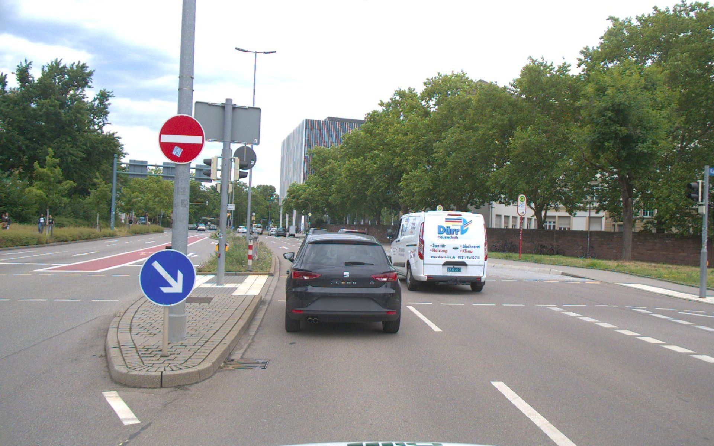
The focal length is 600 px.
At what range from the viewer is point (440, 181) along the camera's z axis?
57666 mm

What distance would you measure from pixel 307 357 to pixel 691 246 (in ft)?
150

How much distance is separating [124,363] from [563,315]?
8370mm

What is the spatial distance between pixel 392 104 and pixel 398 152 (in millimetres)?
12644

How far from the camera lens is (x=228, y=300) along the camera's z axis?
12.1m

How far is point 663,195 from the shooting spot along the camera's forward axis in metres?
43.0

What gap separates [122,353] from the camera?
22.9ft

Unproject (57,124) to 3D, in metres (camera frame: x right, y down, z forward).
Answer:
(-32.73, -9.69, 64.29)

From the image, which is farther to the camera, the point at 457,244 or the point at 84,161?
the point at 84,161

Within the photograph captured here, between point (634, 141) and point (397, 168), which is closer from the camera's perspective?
point (634, 141)

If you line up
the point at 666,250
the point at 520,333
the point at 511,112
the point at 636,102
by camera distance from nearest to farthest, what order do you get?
1. the point at 520,333
2. the point at 636,102
3. the point at 666,250
4. the point at 511,112

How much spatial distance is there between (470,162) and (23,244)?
133ft

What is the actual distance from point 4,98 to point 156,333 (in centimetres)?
6996

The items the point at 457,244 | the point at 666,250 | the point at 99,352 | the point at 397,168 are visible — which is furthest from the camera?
the point at 397,168

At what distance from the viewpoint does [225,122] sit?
50.6ft

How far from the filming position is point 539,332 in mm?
9612

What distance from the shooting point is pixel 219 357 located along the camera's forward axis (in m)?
6.84

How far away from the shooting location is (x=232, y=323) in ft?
30.1

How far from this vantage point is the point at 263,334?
8.82 m

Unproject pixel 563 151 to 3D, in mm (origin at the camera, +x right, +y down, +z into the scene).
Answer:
(16873, -5435, 50402)

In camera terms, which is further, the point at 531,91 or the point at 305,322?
the point at 531,91

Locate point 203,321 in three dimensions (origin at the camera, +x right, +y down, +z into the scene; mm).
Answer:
(-2486, 1523, 9376)

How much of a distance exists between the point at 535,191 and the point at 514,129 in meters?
8.99
